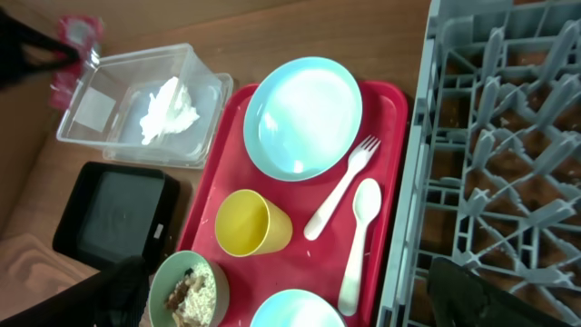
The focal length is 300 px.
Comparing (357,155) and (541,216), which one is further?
(357,155)

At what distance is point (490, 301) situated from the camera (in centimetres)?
6.7

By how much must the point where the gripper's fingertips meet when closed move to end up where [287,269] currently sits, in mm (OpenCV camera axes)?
(0, 104, 287)

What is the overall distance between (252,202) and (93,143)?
1.160ft

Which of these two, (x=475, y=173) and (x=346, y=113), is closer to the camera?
(x=475, y=173)

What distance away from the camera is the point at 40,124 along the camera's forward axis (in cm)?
81.1

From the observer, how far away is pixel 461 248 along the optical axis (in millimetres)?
298

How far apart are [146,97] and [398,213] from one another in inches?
23.79

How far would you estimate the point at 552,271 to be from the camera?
0.209 metres

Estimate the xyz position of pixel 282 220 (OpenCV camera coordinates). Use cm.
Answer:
(-0.6, 7.1, 36.5)

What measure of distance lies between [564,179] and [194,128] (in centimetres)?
51.9

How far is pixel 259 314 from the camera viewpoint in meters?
0.336

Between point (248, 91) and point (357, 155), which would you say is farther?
point (248, 91)

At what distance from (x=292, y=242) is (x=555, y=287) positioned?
0.871ft

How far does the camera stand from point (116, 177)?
23.93 inches

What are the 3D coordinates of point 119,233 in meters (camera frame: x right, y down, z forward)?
(-0.315, 0.133, 0.547)

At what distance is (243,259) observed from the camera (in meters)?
0.415

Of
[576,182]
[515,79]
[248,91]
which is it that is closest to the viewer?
[576,182]

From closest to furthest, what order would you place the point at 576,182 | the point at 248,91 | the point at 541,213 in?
the point at 541,213 → the point at 576,182 → the point at 248,91

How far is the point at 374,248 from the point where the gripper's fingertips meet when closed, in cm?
26.9

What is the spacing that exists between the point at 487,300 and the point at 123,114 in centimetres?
74.8

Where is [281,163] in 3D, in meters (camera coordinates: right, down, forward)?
(-0.008, 0.001, 0.433)

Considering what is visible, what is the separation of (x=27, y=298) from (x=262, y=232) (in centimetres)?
59.8

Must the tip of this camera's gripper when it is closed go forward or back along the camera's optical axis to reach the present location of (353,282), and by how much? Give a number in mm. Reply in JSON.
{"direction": "forward", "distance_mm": 239}

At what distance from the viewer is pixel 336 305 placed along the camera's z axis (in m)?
0.340

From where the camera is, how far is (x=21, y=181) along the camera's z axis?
0.792m

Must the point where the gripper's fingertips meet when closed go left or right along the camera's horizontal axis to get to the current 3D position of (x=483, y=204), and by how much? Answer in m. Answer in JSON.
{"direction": "right", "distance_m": 0.168}
